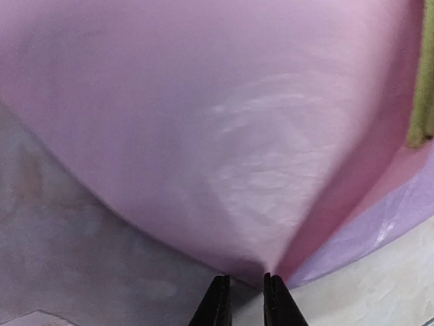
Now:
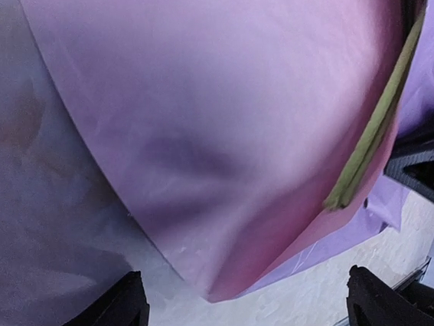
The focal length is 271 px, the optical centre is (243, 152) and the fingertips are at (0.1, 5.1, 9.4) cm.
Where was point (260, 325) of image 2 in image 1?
[375, 310]
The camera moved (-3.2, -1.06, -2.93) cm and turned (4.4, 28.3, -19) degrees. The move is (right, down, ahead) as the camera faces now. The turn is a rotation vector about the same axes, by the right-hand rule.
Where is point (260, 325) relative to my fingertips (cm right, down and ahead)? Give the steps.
Match in image 1: (375, 310)
Lens distortion: too large to triangulate
Estimated depth ≈ 15.3 cm
Right of the camera ≈ 1.1 cm
Down from the camera ≈ 11.4 cm
From the fingertips = (right, down, depth) - fingertips = (1.1, 11.4, 15.3) - (0.1, 5.1, 9.4) = (1.0, 6.3, 5.9) cm
Between the fingers? no
